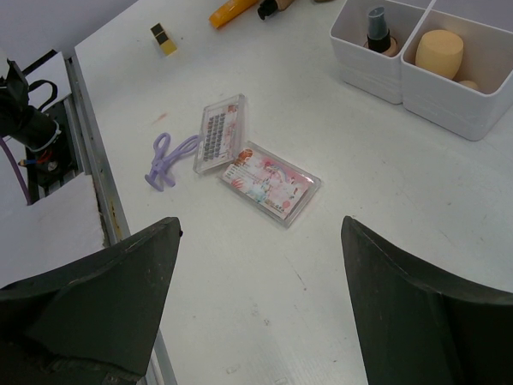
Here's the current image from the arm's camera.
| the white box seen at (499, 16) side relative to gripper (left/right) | Right. |
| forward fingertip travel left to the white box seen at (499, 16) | 24.9 cm. |
